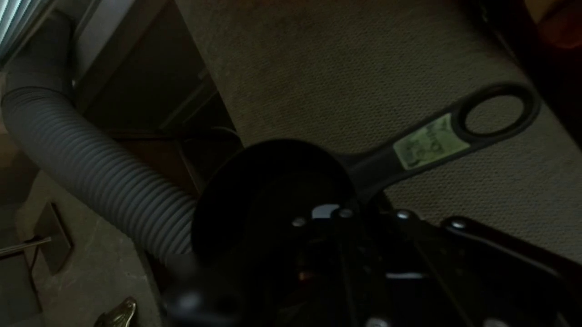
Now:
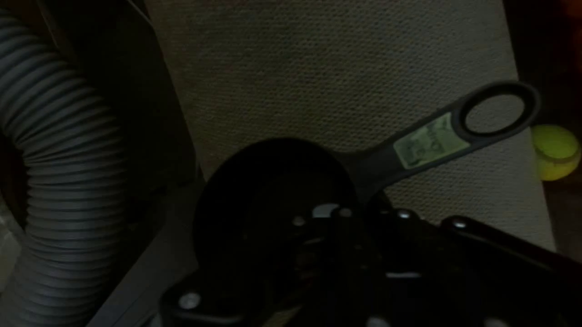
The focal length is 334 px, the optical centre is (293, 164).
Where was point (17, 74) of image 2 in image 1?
[178, 227]
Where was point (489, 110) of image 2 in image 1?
[560, 224]
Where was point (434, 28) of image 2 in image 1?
[476, 172]
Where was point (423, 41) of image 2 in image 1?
[468, 184]
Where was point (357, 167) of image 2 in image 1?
moved
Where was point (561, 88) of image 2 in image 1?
out of view
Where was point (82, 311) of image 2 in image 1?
out of view
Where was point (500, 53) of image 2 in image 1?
[556, 169]
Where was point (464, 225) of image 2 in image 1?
on the gripper
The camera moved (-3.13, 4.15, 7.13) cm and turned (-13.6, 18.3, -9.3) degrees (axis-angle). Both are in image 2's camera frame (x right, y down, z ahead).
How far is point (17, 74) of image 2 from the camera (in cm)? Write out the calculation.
Match in image 1: (178, 227)
Lens distortion: small
Corrected for the turn = (178, 227) rotated by (13.6, -18.3, 9.3) degrees = (37, 118)
Parallax in y = 118 - 74 = 44 px
Pixels from centre = 118 - 164 = -46 px
Depth = (focal length · move down - pixels from centre · move ahead) / parallax = (334 · 4.15 - (-46) · 7.13) / 44 = (1386.1 - (-327.98)) / 44 = 1714.08 / 44 = 39.0 cm
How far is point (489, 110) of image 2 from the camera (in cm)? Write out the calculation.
Match in image 1: (560, 224)
Lens distortion: small
Corrected for the turn = (560, 224) rotated by (13.6, -18.3, 9.3) degrees = (409, 167)
Parallax in x = 409 - 489 = -80 px
Pixels from centre = 409 - 293 = 116 px
Depth = (focal length · move right - pixels from centre · move ahead) / parallax = (334 · (-3.13) - 116 · 7.13) / (-80) = (-1045.42 - 827.08) / (-80) = -1872.5 / (-80) = 23.4 cm
